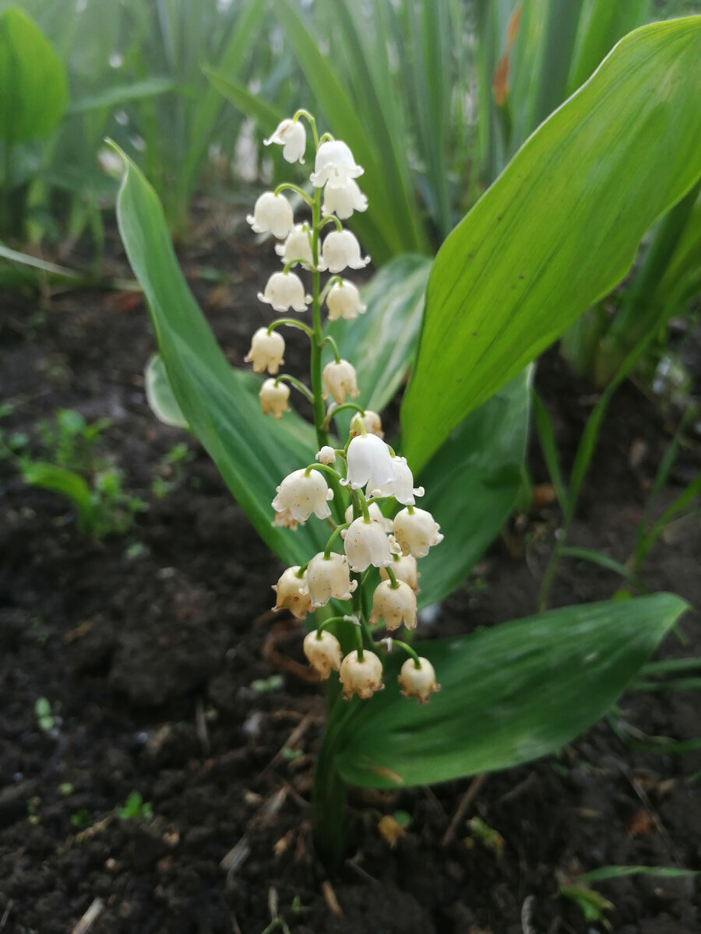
What's the dry stick @ [463, 807]'s width in millimetres? Roughly is fine.
2 mm
Which one is less deep in the scene, the broad green leaf @ [213, 379] or the white bell-shaped flower @ [304, 495]?
Options: the white bell-shaped flower | the broad green leaf
the white bell-shaped flower
how long is the thing, the dry stick @ [463, 807]
Give it in millimetres. Roughly is fine.
19 mm
